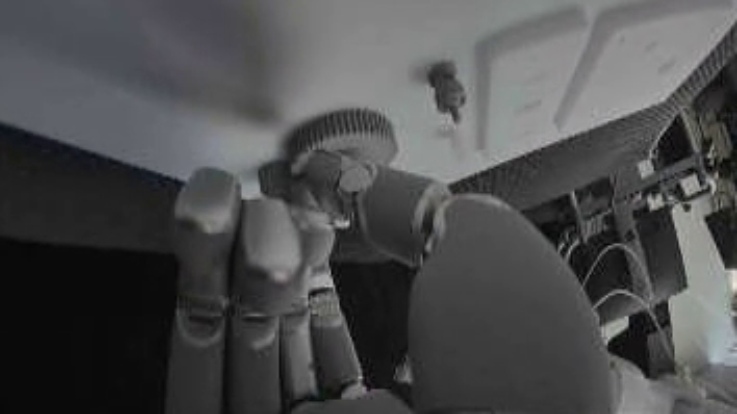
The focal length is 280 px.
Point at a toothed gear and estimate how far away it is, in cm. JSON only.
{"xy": [365, 134], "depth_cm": 12.9}
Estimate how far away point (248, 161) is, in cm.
14.4
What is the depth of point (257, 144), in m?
0.133
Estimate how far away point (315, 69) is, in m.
0.099
